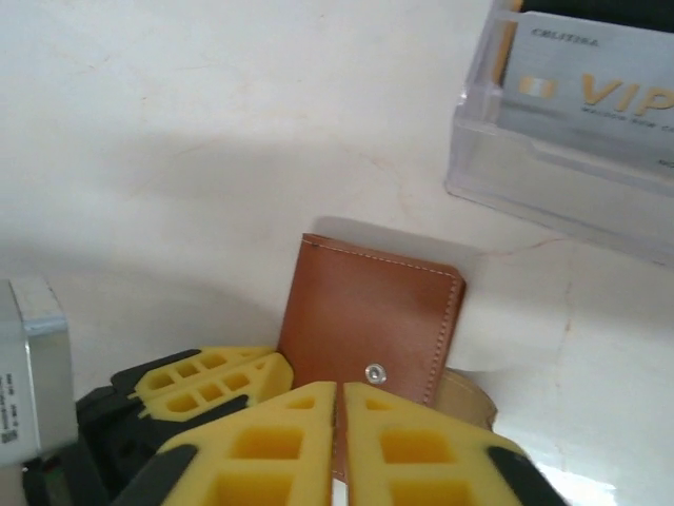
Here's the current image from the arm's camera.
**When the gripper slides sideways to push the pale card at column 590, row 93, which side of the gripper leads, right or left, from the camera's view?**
right

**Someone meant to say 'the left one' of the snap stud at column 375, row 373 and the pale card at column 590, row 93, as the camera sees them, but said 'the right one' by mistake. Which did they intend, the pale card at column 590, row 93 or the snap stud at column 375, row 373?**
the snap stud

